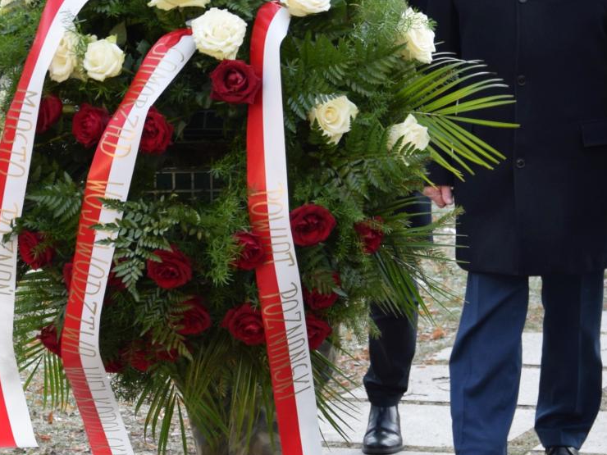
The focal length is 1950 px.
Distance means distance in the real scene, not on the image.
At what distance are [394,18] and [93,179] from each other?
0.68 meters

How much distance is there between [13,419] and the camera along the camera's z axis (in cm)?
373

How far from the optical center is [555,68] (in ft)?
17.6

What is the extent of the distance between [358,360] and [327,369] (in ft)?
10.5

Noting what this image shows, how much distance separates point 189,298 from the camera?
3.54m

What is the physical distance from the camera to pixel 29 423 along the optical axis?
372 centimetres

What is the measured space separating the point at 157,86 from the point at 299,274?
424mm

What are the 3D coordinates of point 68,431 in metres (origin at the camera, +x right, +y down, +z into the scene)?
(-0.74, 0.64, 6.22)

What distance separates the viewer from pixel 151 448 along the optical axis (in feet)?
19.7

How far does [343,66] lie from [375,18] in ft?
0.49

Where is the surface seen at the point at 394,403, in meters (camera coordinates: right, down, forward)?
(0.28, 0.54, 6.00)

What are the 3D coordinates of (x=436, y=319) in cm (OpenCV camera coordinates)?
(55, 38, 801)

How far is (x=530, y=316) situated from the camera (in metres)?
7.91

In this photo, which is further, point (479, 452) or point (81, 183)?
point (479, 452)

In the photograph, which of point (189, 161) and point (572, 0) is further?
point (572, 0)

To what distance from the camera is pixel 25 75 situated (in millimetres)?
3523

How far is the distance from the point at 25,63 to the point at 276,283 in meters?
0.62

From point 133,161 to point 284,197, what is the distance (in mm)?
273

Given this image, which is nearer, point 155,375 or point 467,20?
point 155,375

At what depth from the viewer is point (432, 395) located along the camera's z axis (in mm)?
6655

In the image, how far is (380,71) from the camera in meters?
3.63
